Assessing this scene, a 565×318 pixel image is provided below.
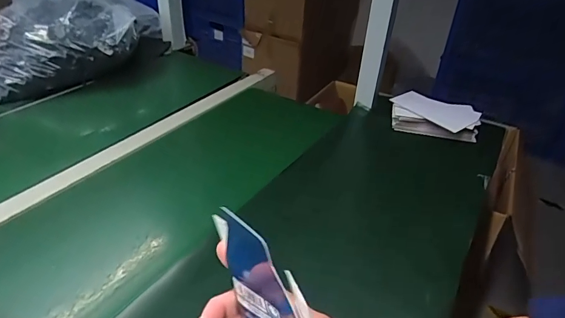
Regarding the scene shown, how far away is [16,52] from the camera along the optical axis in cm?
74.5

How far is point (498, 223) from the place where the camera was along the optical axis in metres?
0.93

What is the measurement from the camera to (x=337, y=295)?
809 millimetres

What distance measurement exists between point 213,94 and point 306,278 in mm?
454

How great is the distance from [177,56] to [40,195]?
0.56 meters

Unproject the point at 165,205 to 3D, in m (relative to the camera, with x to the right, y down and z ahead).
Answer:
(-0.261, 0.104, 0.859)

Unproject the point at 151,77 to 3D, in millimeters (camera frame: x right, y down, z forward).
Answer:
(-356, -220, 1047)

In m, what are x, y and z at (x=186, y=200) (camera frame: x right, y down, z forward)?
(-0.221, 0.095, 0.884)

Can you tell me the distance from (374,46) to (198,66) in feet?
1.77

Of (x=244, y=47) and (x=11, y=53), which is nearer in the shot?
(x=11, y=53)

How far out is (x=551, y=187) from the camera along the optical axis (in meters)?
1.62

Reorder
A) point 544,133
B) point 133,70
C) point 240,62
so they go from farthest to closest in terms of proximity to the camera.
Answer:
point 240,62 > point 544,133 > point 133,70

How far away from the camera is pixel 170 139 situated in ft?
2.46

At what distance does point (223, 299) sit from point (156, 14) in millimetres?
871

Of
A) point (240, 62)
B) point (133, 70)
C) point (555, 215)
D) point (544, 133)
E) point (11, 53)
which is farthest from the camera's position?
point (240, 62)

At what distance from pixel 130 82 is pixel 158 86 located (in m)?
0.07

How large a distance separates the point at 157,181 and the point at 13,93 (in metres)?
0.32

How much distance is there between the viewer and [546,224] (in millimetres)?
1606

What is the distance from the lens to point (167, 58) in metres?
1.01

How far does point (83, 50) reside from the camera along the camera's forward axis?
774 millimetres

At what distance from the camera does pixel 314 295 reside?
81.2 centimetres

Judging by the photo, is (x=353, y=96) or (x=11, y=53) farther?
(x=353, y=96)

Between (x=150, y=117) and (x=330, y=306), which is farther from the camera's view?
(x=150, y=117)
